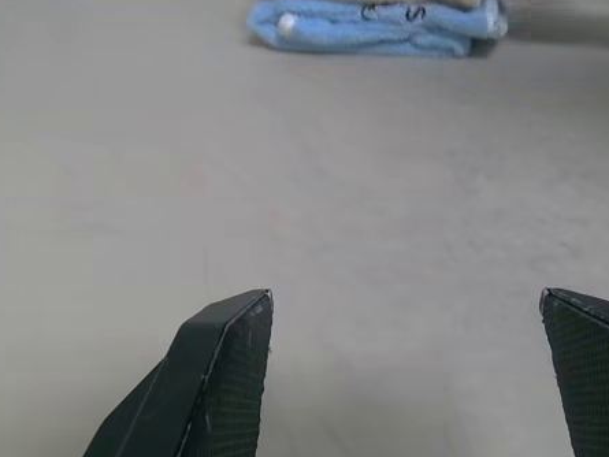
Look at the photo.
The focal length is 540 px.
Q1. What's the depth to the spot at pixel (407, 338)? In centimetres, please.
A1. 16.6

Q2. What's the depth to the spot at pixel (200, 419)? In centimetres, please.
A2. 6.5

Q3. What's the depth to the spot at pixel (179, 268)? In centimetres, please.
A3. 20.9

